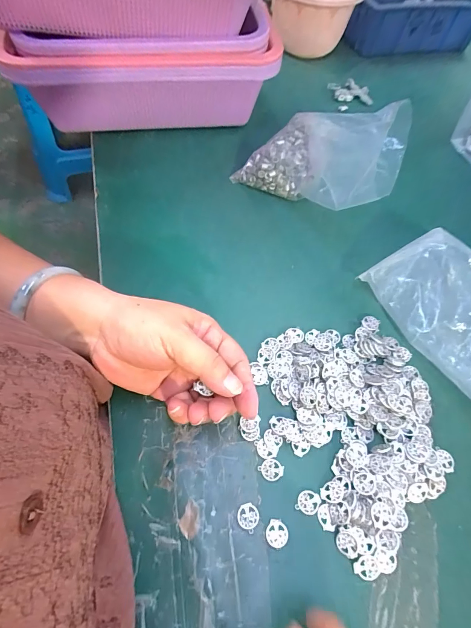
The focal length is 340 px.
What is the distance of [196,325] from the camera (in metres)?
0.24

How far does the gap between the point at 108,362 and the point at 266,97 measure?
47.5 centimetres

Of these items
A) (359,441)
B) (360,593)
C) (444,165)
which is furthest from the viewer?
(444,165)

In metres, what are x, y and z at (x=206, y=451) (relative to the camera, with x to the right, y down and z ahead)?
(-0.022, 0.104, 0.254)

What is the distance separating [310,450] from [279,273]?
0.551ft

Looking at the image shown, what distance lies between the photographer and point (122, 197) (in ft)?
1.23

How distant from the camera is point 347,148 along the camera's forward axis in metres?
0.36

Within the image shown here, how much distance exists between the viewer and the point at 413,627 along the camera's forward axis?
211 millimetres

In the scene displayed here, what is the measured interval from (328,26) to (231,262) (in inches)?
19.24

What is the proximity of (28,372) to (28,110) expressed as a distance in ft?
4.41

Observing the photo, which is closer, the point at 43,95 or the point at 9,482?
the point at 9,482

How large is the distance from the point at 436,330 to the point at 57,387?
0.29m

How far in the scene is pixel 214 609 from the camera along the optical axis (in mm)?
208

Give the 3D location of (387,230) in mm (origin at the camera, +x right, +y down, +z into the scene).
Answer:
(173, -95, 383)

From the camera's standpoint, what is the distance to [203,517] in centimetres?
23.1

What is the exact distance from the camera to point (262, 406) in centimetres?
27.3

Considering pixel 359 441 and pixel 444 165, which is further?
pixel 444 165

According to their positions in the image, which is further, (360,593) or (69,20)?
(69,20)

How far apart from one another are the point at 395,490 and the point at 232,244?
0.26 metres

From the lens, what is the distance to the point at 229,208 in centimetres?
39.4

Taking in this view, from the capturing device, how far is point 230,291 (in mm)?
334

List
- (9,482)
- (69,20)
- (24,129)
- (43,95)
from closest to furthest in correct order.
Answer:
(9,482)
(69,20)
(43,95)
(24,129)

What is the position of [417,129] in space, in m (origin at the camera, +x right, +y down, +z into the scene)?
(0.266, -0.270, 0.492)
